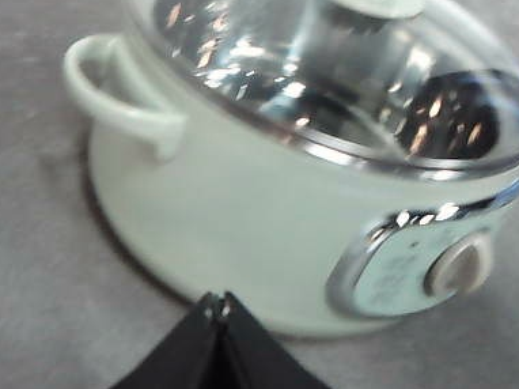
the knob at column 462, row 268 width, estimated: 0.036 meters
